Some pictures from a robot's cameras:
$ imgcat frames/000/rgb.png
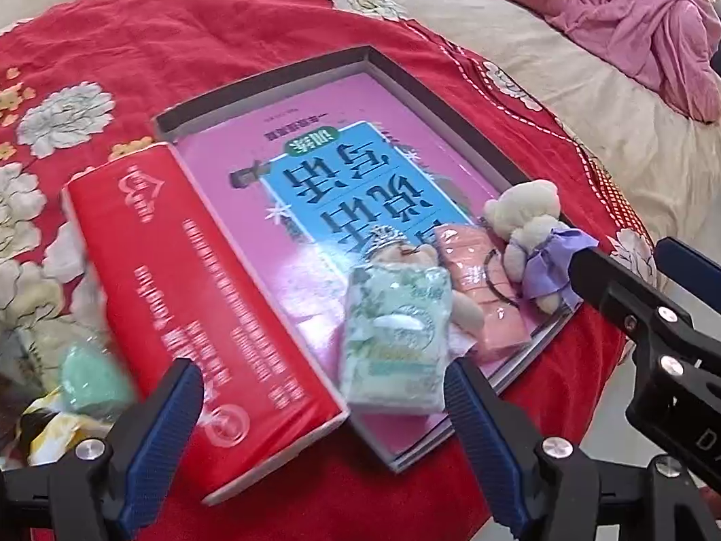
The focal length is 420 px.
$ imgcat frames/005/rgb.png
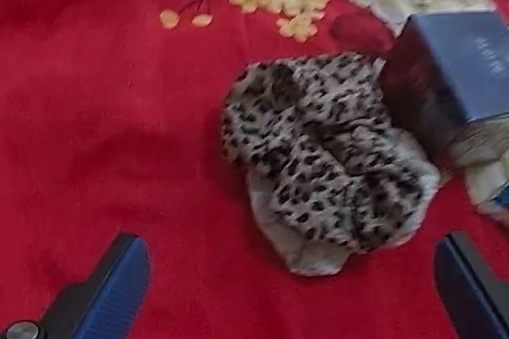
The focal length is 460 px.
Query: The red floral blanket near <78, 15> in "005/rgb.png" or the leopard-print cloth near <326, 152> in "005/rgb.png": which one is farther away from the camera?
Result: The red floral blanket
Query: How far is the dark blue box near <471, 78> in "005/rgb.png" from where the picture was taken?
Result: About 229 mm
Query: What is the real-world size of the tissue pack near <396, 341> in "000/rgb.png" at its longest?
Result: About 78 mm
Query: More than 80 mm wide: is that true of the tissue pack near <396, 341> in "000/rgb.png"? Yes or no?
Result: No
